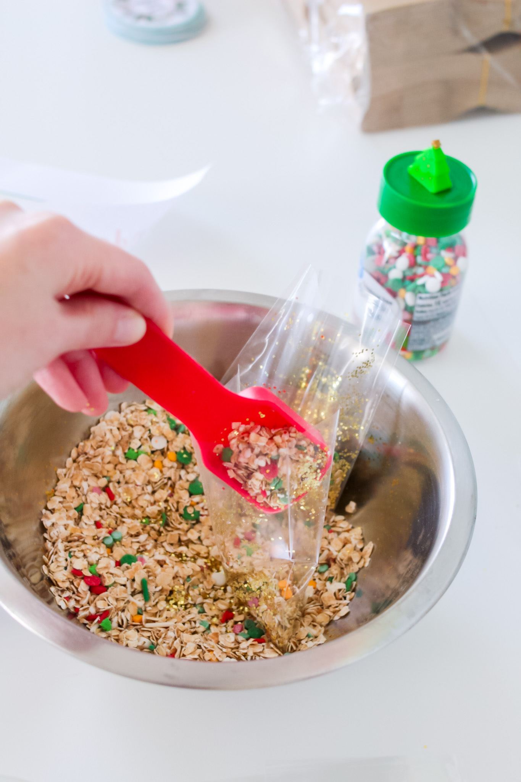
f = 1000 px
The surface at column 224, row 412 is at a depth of 0.484 meters.
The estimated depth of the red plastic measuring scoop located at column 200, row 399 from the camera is 0.477 meters.
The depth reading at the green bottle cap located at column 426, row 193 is 0.516 meters.
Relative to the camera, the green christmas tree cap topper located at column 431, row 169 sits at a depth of 0.510 meters.
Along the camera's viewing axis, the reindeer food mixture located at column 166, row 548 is 0.515 meters out.
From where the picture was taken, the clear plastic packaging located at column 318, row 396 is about 0.520 meters away.
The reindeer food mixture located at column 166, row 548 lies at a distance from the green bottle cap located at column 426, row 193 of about 0.227 meters.
